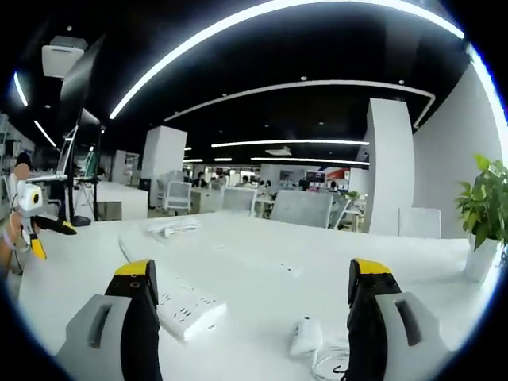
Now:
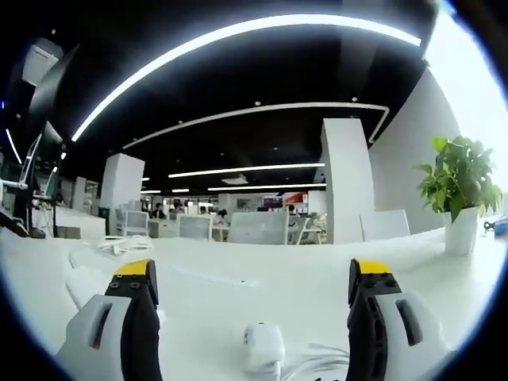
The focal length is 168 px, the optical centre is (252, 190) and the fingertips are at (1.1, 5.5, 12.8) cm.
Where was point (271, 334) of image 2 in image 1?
[315, 328]
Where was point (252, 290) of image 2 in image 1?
[296, 279]
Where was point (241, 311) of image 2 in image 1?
[286, 301]
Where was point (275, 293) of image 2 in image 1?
[316, 285]
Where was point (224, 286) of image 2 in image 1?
[271, 275]
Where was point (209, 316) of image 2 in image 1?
[259, 305]
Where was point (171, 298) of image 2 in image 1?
[221, 283]
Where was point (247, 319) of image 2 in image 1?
[292, 310]
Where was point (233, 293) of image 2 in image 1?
[280, 282]
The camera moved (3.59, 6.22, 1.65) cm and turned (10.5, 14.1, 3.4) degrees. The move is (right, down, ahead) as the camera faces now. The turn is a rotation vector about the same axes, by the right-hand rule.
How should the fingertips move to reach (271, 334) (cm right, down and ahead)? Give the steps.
Same point in image 1: (315, 328)
Lens distortion: too large to triangulate
Depth ~ 11.2 cm
Right of the camera ~ 1.8 cm
Down from the camera ~ 13.3 cm
From the fingertips = (right, down, depth) - fingertips = (1.8, 13.3, 11.2) - (1.1, 5.5, 12.8) = (0.7, 7.8, -1.6) cm
Between the fingers? no
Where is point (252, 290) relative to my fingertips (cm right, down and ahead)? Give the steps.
Same point in image 1: (296, 279)
Lens distortion: large, but it mostly cancels out here
Corrected for the turn = (296, 279) rotated by (-10.5, -14.1, -3.4) degrees = (263, 317)
Shift in y = 317 - 290 = 27 px
Pixels from centre = 317 - 190 = 127 px
Depth = (focal length * move down - pixels from centre * move ahead) / shift = (168 * 6.22 - 127 * 1.65) / 27 = (1044.96 - 209.55) / 27 = 835.41 / 27 = 30.9 cm
Right of the camera ~ -0.2 cm
Down from the camera ~ 21.0 cm
From the fingertips = (right, down, depth) - fingertips = (-0.2, 21.0, 30.9) - (1.1, 5.5, 12.8) = (-1.3, 15.5, 18.1) cm
Between the fingers? no
